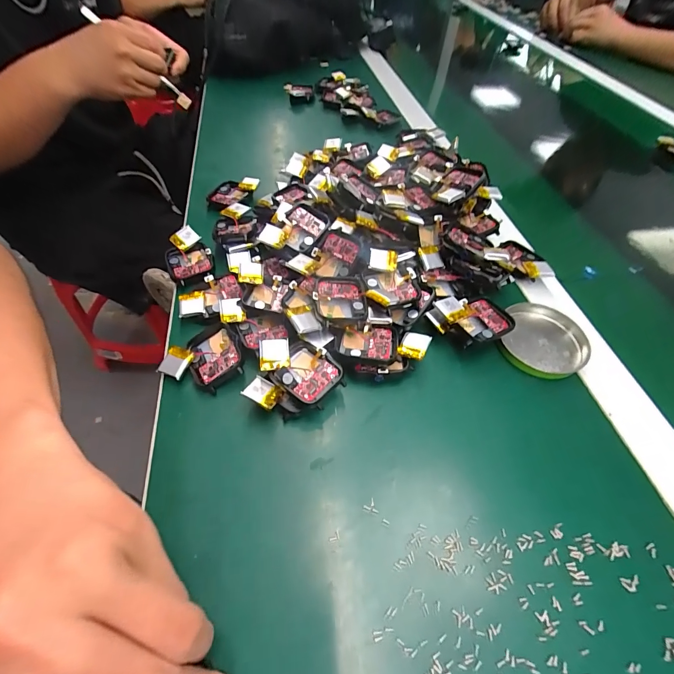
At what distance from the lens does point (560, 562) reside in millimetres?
187

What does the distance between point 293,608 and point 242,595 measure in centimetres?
2.6

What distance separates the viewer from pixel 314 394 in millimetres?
224

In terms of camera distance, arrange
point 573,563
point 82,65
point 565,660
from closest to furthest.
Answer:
point 565,660 < point 573,563 < point 82,65

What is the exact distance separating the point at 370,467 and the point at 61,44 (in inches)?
22.71

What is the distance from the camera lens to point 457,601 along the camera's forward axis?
0.576ft

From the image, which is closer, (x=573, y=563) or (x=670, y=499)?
(x=573, y=563)

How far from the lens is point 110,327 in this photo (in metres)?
1.177

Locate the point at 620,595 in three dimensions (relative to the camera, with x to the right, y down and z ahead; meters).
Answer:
(0.143, 0.131, 0.179)

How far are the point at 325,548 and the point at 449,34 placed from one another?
153.0 cm

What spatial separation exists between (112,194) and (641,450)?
737 millimetres

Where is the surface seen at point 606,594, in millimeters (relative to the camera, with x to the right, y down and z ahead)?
(136, 130, 179)

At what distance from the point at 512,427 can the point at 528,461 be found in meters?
0.022

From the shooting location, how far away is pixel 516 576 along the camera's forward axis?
7.17 inches

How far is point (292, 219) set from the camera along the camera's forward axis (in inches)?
11.44

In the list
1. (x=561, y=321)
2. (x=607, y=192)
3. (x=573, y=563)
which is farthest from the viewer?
(x=607, y=192)

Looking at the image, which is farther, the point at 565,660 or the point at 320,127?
the point at 320,127

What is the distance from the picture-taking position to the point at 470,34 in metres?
1.341

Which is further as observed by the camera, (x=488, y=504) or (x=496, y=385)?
(x=496, y=385)

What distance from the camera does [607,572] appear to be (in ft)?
0.606

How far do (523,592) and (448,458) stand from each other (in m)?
0.072

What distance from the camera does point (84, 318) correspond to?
0.930 metres

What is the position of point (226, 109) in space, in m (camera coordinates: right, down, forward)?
(-0.171, -0.351, 0.545)
